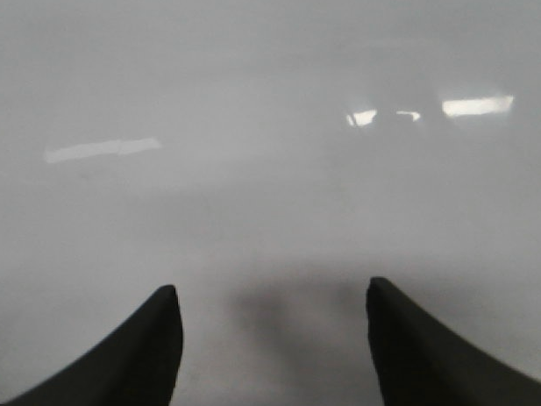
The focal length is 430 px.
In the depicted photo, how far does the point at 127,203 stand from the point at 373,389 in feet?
0.44

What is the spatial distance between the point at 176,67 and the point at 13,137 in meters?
0.09

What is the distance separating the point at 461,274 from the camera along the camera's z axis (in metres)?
0.16

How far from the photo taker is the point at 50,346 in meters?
0.23

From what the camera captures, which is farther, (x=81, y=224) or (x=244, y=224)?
(x=81, y=224)

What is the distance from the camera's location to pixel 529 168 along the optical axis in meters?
0.14

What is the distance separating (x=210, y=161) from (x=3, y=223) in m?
0.12

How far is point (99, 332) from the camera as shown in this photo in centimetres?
22.1

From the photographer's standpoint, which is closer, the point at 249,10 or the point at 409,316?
the point at 409,316

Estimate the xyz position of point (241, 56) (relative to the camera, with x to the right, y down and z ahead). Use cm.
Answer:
(-1.1, -5.3, 15.6)

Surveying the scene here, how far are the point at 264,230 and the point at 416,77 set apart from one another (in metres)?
0.08

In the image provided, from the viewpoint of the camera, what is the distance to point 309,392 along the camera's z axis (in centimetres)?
19.6

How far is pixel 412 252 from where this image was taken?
0.16m

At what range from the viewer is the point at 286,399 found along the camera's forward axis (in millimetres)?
202

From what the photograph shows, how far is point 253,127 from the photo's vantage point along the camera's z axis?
0.535ft

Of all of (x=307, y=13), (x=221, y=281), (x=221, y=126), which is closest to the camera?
(x=307, y=13)

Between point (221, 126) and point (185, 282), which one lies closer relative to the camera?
point (221, 126)

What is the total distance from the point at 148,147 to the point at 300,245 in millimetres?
75

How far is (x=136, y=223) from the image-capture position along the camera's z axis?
193 millimetres

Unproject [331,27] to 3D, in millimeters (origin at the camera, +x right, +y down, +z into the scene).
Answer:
(21, -59, 144)

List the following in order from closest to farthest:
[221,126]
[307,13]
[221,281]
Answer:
[307,13] → [221,126] → [221,281]

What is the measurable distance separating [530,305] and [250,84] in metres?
0.13

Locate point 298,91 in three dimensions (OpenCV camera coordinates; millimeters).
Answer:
(10, -40, 154)
